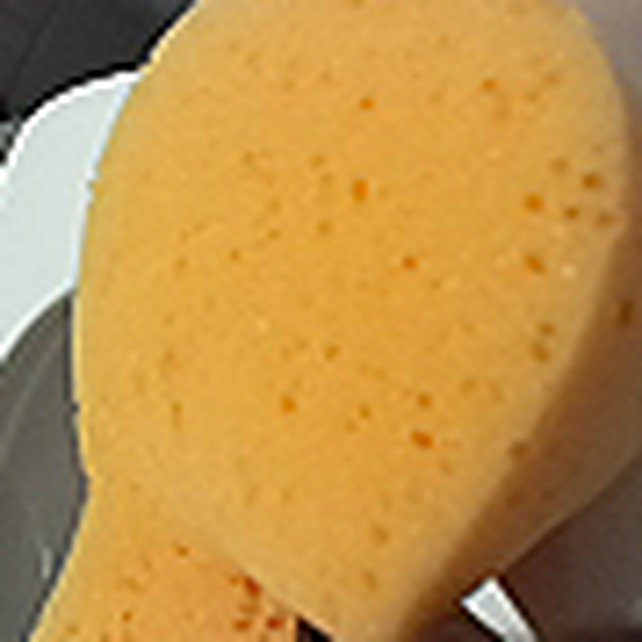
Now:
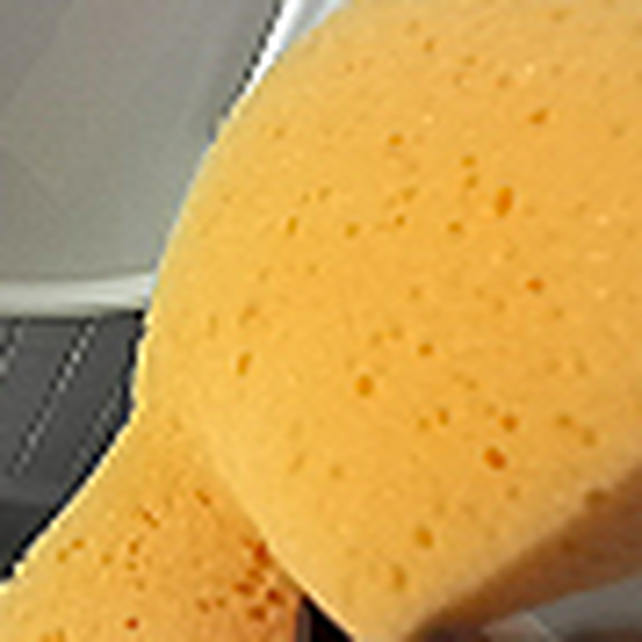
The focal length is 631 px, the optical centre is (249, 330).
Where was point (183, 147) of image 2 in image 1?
out of view
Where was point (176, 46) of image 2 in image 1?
out of view
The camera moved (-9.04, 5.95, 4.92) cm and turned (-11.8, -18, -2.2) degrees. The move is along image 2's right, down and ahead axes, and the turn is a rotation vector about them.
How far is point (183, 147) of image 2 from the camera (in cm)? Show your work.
In image 1: out of view, so can't triangulate
Estimated depth: about 33.5 cm
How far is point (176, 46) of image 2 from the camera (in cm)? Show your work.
In image 1: out of view, so can't triangulate
Estimated depth: about 31.0 cm
